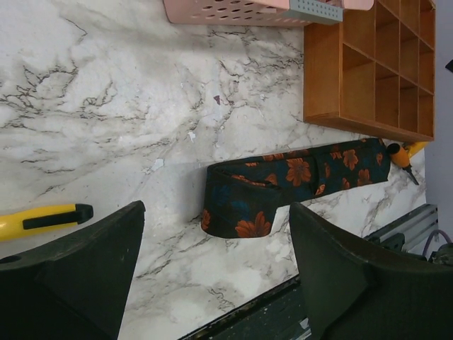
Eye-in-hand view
Operator: Find the displacement vector from the gripper fingertips to the yellow handle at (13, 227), in millimeters, with components along the camera axes, x right, y up, z forward.
Robot: [-118, -12, 10]
